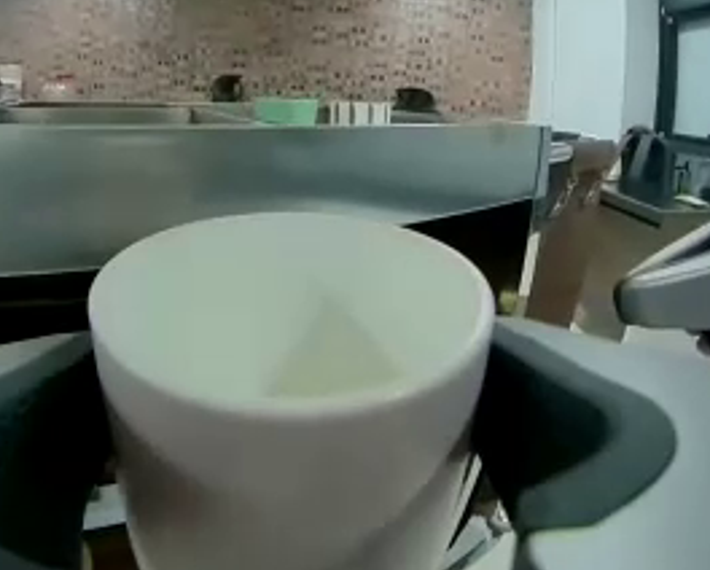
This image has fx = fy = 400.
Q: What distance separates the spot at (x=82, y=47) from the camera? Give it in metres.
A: Approximately 2.724 metres.
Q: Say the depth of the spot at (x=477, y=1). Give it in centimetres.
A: Approximately 307.3 centimetres.
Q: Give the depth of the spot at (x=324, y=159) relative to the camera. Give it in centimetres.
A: Approximately 24.7 centimetres.
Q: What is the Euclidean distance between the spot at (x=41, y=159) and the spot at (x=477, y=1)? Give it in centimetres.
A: Approximately 404.0 centimetres.
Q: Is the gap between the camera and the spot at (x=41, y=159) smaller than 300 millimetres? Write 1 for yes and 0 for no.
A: 1
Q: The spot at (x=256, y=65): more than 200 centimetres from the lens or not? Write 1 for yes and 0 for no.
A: 1
